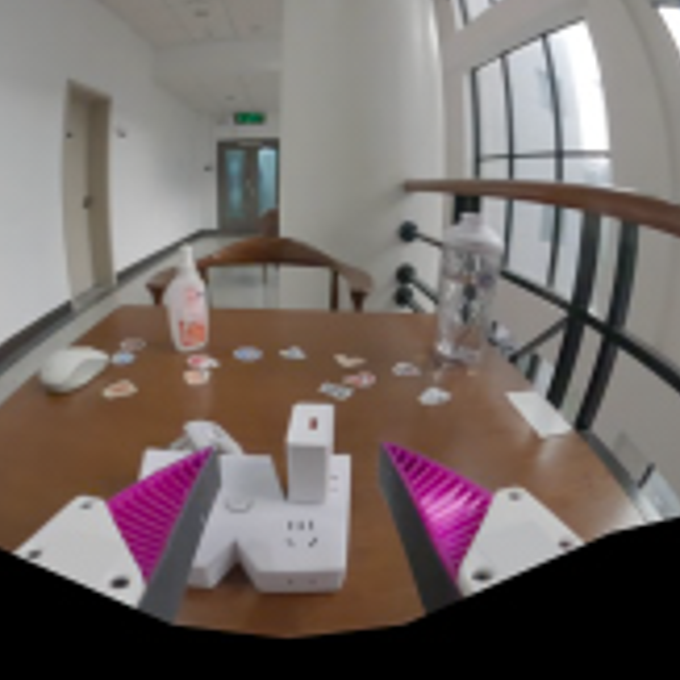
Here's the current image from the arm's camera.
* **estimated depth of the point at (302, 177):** 1.49 m.
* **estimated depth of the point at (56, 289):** 2.33 m.
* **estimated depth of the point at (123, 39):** 2.47 m.
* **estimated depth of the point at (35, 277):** 2.02 m.
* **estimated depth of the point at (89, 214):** 2.99 m.
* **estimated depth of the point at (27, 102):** 1.40 m.
